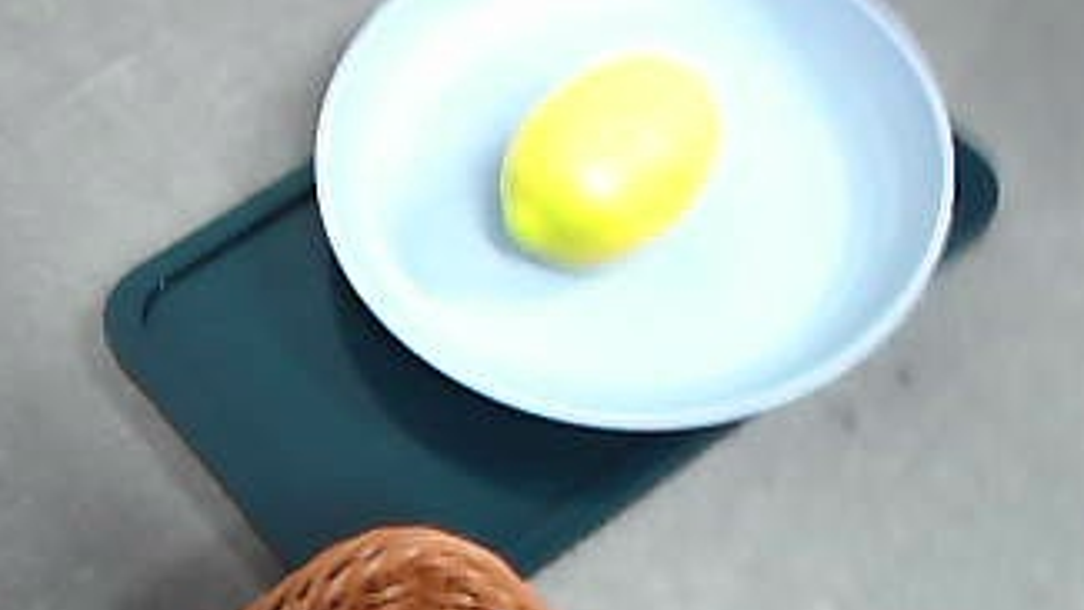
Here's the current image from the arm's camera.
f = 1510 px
With columns numbered from the left edge, is the column shift that would bring the plate seen at x=805, y=251 to the centre positive or negative? Answer in JSON.
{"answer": "negative"}
To photograph it on a seamless paper sweep, which of the lemon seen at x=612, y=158 or the plate seen at x=805, y=251 would need the shorter sheet? Answer in JSON.
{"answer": "the lemon"}
Would the plate seen at x=805, y=251 slide through a gap that the lemon only barely fits through? Answer in JSON.
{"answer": "no"}
